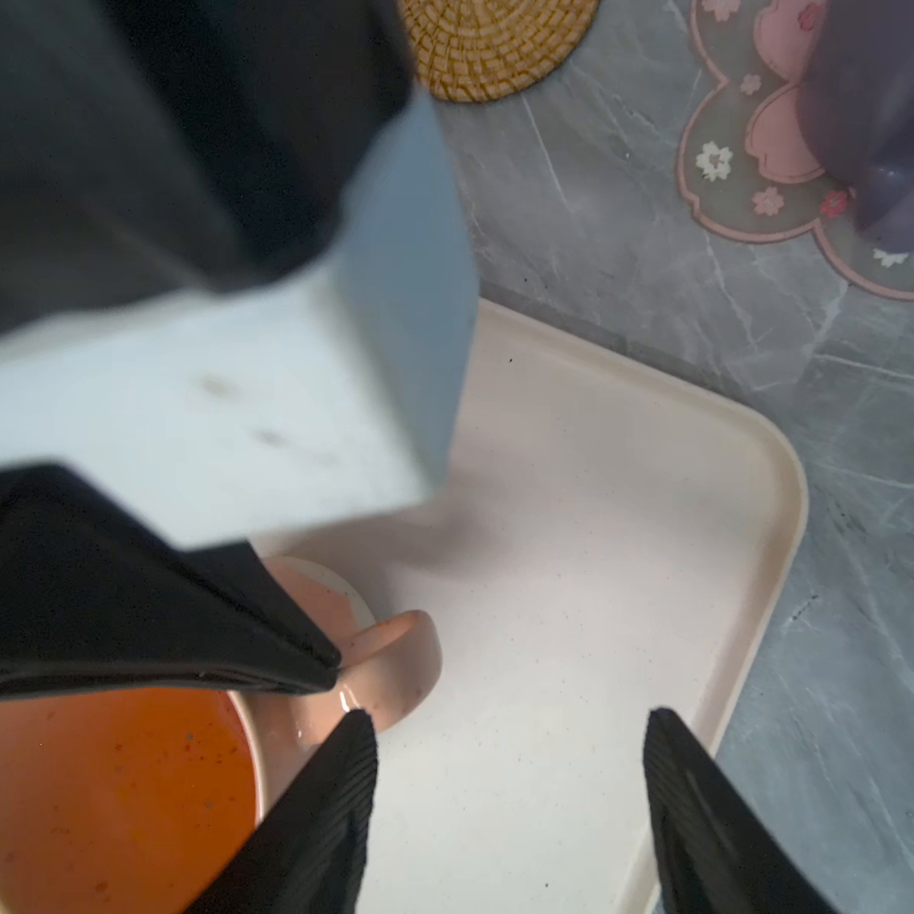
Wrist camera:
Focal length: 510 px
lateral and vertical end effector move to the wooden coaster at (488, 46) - 5 mm to the left; 130 mm up
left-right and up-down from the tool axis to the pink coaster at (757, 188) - 102 mm to the right; 80 mm up
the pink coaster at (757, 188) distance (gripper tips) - 207 mm
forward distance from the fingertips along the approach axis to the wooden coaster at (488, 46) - 205 mm
